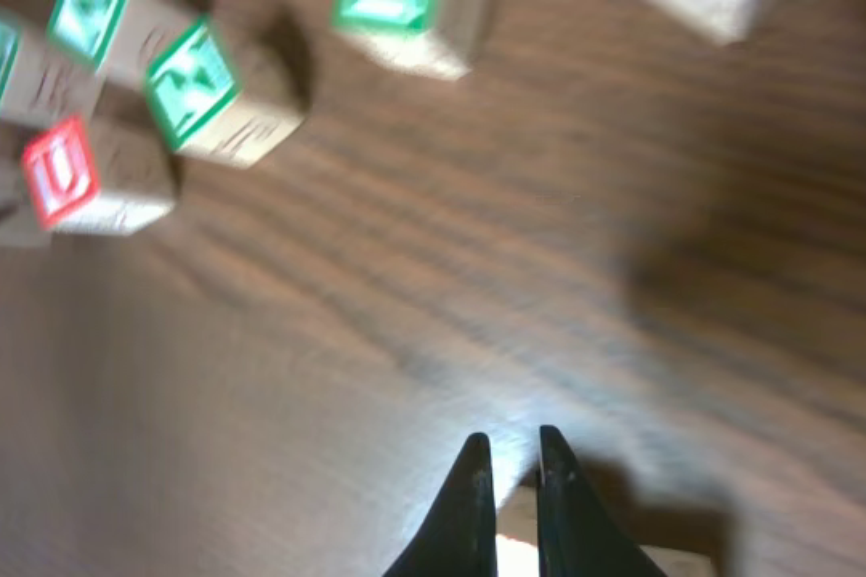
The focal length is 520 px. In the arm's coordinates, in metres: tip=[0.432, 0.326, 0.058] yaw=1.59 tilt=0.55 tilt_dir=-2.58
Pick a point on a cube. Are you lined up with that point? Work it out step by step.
Cube: pixel (225, 106)
Where the gripper would land: (565, 411)
Error right in the picture ≈ -0.096 m
Error up in the picture ≈ 0.090 m
Picture right, in the arm's axes = (cos(yaw), sin(yaw)) = (cos(1.59), sin(1.59)) = (-0.019, 1.000)
Picture up, in the arm's axes = (-sin(yaw), cos(yaw)) = (-1.000, -0.019)
Move = error right × picture right + error up × picture up = -0.096 × (-0.019, 1.000) + 0.090 × (-1.000, -0.019) = (-0.088, -0.098) m
New position = tip + move = (0.432, 0.326) + (-0.088, -0.098) = (0.344, 0.228) m
Length of the move = √((-0.088)² + (-0.098)²) = 0.132 m
Lined up (within 0.02 m)? 0.132 ≥ 0.02, so no
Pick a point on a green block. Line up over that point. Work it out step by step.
Green block: pixel (193, 88)
Where the gripper would land: (565, 411)
Error right in the picture ≈ -0.108 m
Error up in the picture ≈ 0.096 m
Picture right, in the arm's axes = (cos(yaw), sin(yaw)) = (cos(1.59), sin(1.59)) = (-0.019, 1.000)
Picture up, in the arm's axes = (-sin(yaw), cos(yaw)) = (-1.000, -0.019)
Move = error right × picture right + error up × picture up = -0.108 × (-0.019, 1.000) + 0.096 × (-1.000, -0.019) = (-0.094, -0.110) m
New position = tip + move = (0.432, 0.326) + (-0.094, -0.110) = (0.338, 0.216) m
Length of the move = √((-0.094)² + (-0.110)²) = 0.145 m
Lined up already (within 0.02 m)? 0.145 ≥ 0.02, so no
